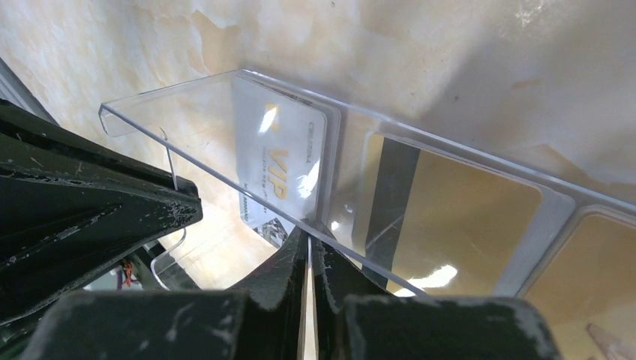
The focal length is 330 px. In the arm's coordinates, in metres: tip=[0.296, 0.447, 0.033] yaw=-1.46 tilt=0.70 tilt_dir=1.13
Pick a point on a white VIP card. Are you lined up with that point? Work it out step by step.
White VIP card: at (281, 168)
Spot straight below the gripper: (325, 213)
Offset right in the image ≈ -0.016 m
Offset up in the image ≈ 0.024 m
Image right, in the arm's axes = (cos(yaw), sin(yaw)) = (cos(-1.46), sin(-1.46)) = (0.111, -0.994)
Image up, in the arm's axes = (-sin(yaw), cos(yaw)) = (0.994, 0.111)
Move = offset right × image right + offset up × image up = -0.016 × (0.111, -0.994) + 0.024 × (0.994, 0.111) = (0.022, 0.019) m
Target = tip + move = (0.296, 0.447) + (0.022, 0.019) = (0.318, 0.466) m
Distance to move = √(0.022² + 0.019²) = 0.029 m
Lined up (within 0.02 m)? 0.029 ≥ 0.02, so no
